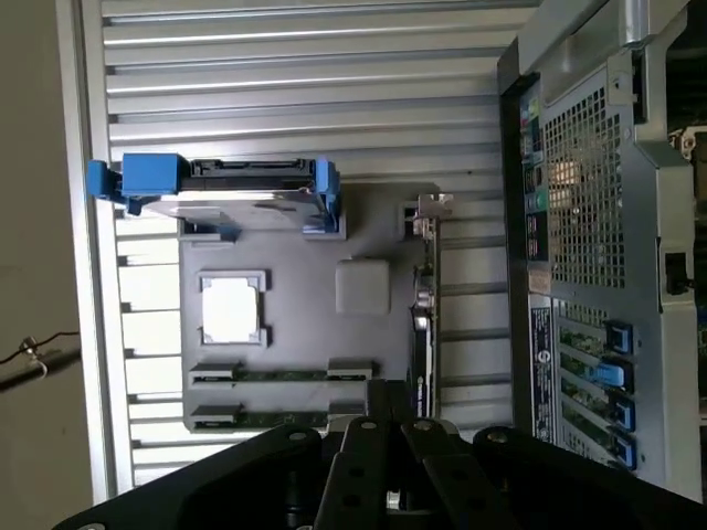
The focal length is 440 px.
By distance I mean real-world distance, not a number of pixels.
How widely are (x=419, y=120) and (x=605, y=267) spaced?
0.195 m

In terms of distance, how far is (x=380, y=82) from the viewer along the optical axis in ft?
1.198

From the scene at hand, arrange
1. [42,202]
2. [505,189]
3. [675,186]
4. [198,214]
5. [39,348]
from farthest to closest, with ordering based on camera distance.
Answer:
[42,202] → [39,348] → [505,189] → [198,214] → [675,186]

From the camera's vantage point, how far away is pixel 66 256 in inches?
48.43

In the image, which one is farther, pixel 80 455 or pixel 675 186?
pixel 80 455

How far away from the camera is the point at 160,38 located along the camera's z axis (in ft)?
1.190

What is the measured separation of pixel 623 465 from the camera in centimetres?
23.4

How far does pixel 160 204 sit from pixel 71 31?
25.0 cm

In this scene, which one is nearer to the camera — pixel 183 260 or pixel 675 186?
pixel 675 186

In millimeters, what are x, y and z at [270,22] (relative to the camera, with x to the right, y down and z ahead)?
(-70, -209, 363)

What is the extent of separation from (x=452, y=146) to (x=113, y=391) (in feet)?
1.178

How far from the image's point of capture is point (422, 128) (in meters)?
0.366

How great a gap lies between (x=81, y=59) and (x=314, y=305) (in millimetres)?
290

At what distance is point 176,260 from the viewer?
14.54 inches

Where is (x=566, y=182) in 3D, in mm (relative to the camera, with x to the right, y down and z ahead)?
(141, -58, 285)

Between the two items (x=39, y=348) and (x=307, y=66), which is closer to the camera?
(x=307, y=66)

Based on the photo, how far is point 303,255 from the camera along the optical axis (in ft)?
1.184

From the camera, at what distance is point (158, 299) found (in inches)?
14.57

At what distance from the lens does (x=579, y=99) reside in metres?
0.261

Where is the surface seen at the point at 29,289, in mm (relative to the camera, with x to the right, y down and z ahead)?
(-933, 57, 1240)

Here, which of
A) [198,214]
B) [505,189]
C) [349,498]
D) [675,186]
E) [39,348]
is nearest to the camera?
[349,498]

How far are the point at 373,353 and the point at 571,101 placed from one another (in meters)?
0.232

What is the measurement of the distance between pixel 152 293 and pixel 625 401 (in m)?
0.349
